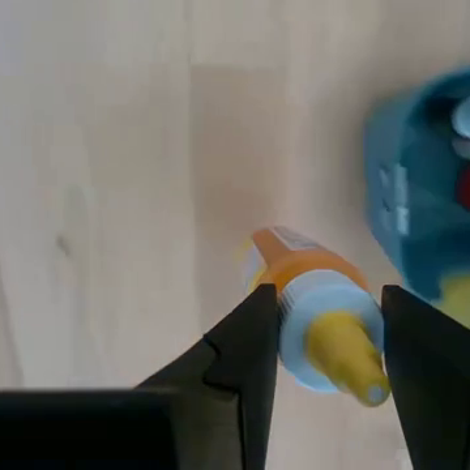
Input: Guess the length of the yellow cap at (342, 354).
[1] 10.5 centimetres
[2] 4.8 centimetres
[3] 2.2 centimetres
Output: 3
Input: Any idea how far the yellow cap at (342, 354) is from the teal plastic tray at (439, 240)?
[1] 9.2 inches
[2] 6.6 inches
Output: 2
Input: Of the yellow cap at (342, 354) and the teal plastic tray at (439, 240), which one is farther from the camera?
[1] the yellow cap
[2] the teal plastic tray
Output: 2
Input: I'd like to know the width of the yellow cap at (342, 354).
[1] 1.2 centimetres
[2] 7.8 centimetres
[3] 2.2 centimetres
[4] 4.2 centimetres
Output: 1
